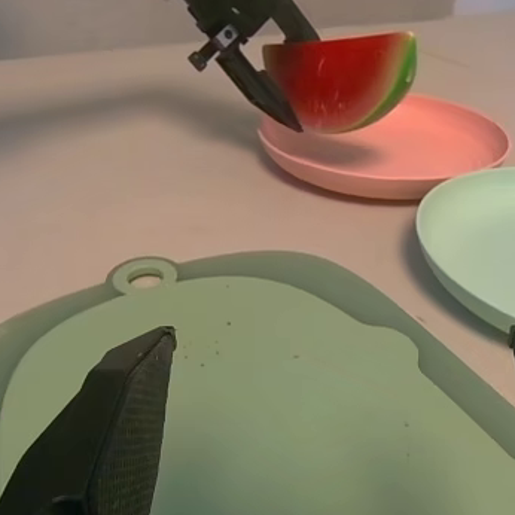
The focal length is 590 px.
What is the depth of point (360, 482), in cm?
21.3
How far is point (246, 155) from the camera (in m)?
0.437
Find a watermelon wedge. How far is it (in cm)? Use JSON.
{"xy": [347, 82], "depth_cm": 36.1}
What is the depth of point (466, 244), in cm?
34.1
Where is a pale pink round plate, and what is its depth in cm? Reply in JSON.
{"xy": [432, 140], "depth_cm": 45.2}
